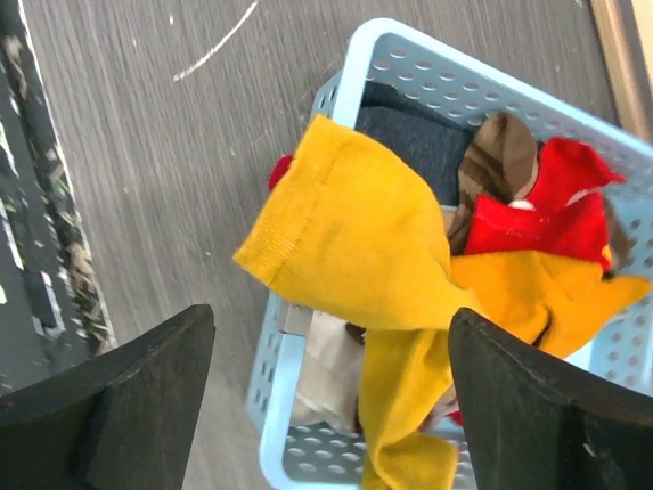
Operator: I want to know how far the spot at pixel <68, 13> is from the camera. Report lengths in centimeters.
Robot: 24.5 cm
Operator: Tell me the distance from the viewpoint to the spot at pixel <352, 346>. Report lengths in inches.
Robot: 10.3 in
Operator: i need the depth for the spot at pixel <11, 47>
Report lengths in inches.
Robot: 9.3 in
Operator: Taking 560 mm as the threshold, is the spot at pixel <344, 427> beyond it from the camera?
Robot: No
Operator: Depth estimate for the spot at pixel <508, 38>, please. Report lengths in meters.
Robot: 0.352 m
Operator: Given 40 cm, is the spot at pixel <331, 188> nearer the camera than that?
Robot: Yes
